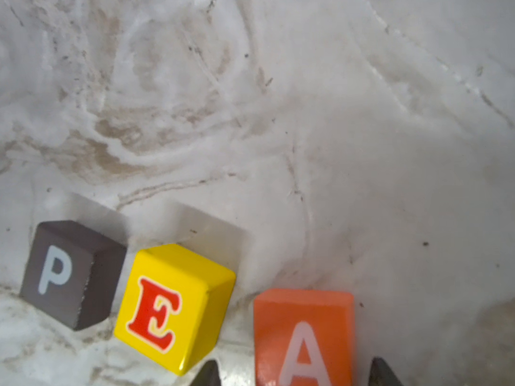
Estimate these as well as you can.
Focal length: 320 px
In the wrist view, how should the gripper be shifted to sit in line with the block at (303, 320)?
0.2 cm to the right, 1.6 cm up
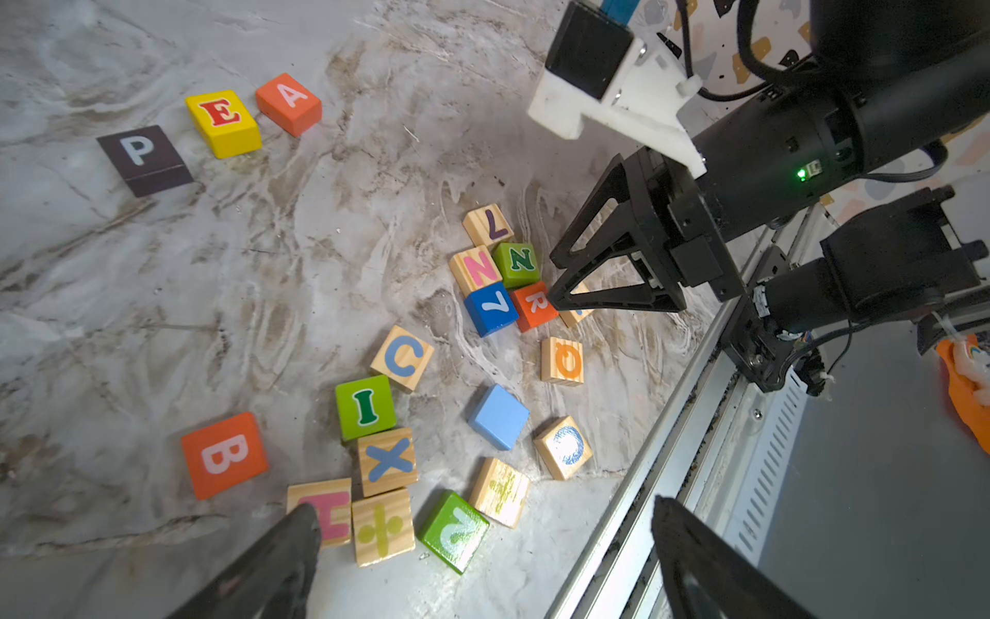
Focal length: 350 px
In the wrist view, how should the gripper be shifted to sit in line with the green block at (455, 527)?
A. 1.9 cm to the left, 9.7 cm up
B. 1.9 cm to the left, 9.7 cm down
B
